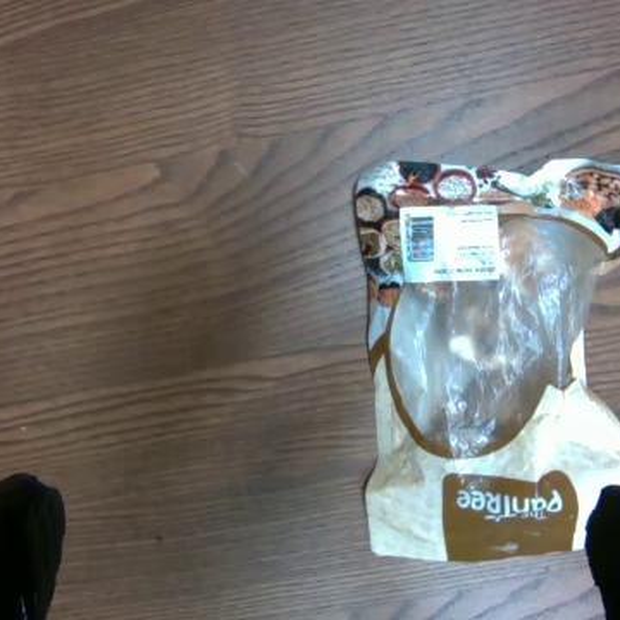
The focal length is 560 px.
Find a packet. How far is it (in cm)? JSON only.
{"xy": [491, 243], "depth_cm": 27.8}
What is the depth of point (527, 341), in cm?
28.1
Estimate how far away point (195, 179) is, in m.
0.32
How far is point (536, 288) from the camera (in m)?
0.28
